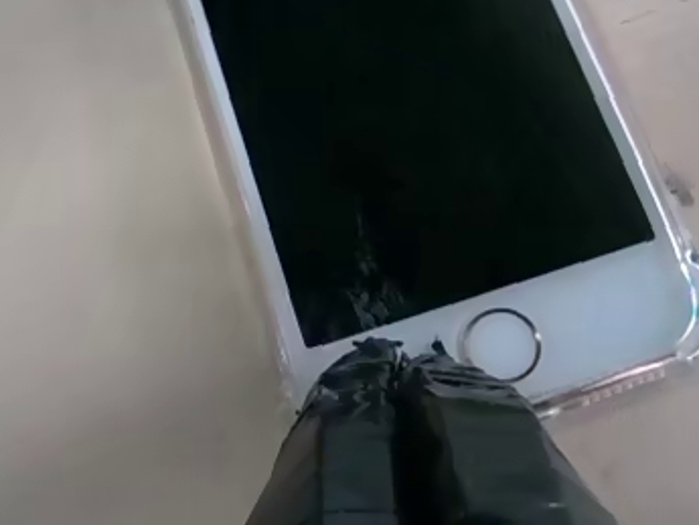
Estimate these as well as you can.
Operator: how far away is the spot at pixel (590, 333) from the camera in this shot
Robot: I'd estimate 107 mm.
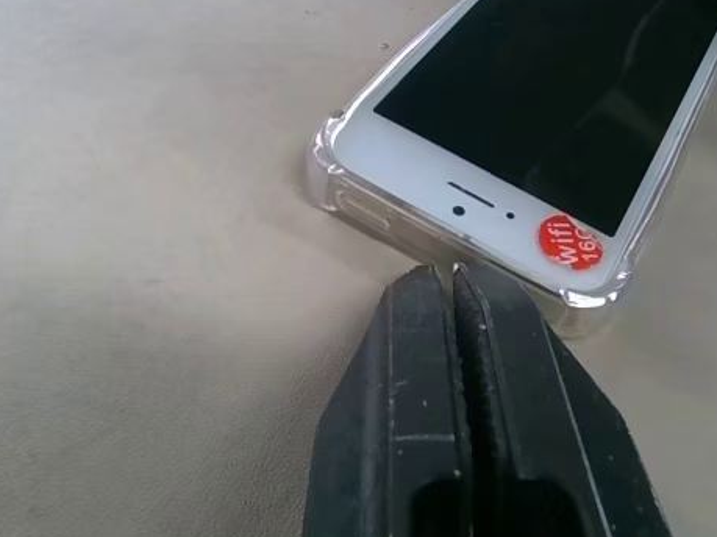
Operator: how far away is the spot at pixel (519, 208) from the camera in this shot
Robot: I'd estimate 109 mm.
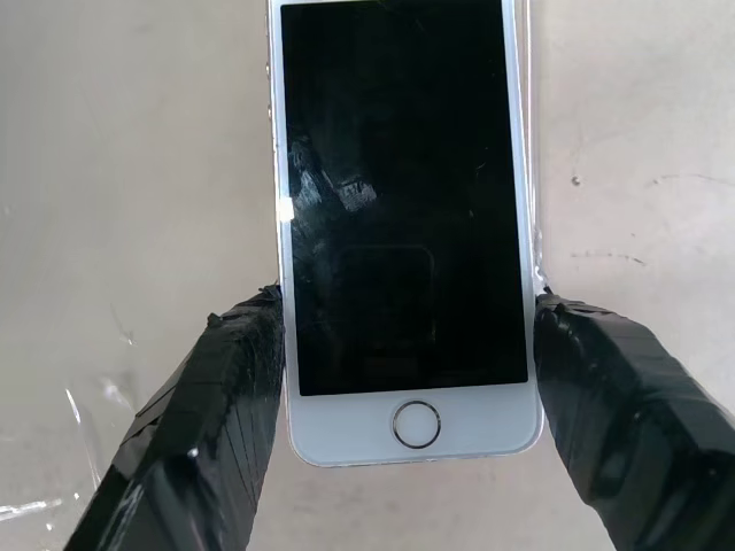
Operator: how far away is the spot at pixel (563, 167) from the camera in this shot
Robot: I'd estimate 115 mm.
